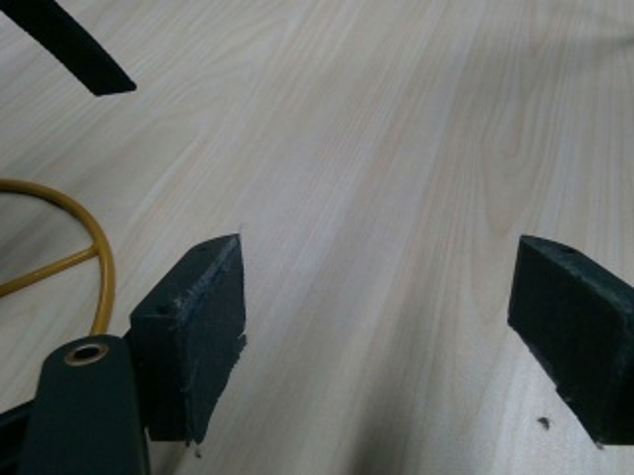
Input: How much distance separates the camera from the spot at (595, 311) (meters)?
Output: 0.073 m
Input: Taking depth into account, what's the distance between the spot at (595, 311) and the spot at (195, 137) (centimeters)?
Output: 20.6 cm
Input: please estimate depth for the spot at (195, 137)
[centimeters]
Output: 23.2 cm
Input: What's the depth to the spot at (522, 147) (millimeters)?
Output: 216 mm
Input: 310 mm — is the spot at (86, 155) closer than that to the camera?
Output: yes
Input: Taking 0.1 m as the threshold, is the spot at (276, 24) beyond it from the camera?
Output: yes
